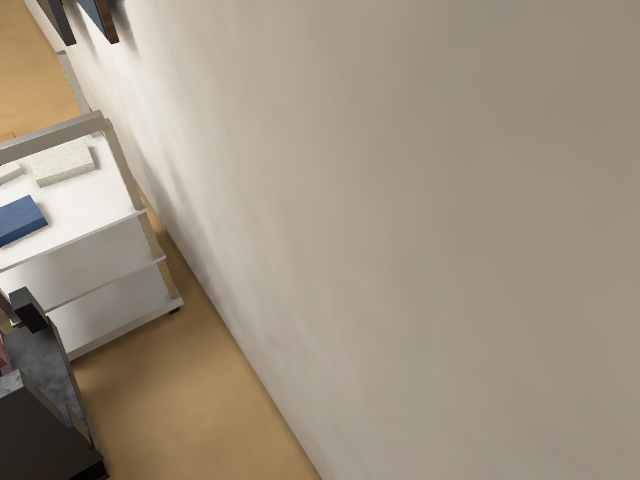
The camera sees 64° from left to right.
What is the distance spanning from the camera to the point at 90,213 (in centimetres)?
225.2

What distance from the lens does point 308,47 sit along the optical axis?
2.414 feet

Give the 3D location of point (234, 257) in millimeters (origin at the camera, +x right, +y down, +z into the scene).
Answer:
(-303, 62, 1823)

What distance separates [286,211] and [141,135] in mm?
1605

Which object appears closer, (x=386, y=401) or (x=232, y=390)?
(x=386, y=401)

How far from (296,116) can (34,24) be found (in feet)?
18.007

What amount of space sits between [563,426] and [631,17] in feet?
1.505

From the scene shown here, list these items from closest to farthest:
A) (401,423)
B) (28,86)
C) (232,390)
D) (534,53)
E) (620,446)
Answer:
(534,53) → (620,446) → (401,423) → (232,390) → (28,86)

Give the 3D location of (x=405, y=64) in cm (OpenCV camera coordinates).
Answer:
(9.5, -19.4, 56.9)

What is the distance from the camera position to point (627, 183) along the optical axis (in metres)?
0.402

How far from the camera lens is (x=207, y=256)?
233.0cm

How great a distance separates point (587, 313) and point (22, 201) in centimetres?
234.4

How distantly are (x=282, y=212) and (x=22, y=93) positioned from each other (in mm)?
4167

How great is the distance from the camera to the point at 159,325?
2803 mm

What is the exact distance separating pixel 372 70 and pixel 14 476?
72.59 inches

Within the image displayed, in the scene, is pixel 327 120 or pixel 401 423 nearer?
pixel 327 120

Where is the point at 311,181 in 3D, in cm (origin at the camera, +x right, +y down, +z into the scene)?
(-1.5, -10.6, 93.6)

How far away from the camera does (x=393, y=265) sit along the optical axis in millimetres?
802

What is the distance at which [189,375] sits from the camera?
8.545 feet

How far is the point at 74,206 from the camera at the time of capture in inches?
89.87

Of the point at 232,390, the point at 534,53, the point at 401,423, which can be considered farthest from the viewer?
the point at 232,390

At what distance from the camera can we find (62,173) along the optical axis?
2.370m
